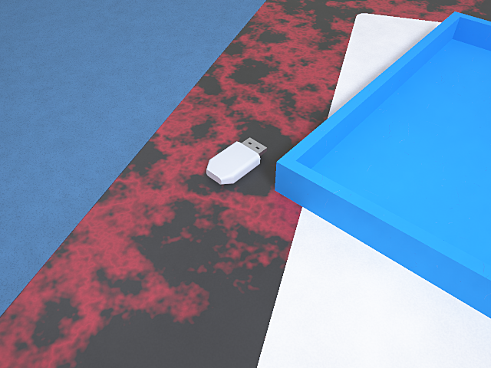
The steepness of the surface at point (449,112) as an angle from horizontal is 0 degrees.
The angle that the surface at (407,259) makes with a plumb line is 0 degrees.
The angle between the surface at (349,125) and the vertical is 0 degrees.
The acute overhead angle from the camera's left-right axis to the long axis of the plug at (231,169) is 47 degrees.
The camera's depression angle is 46 degrees.
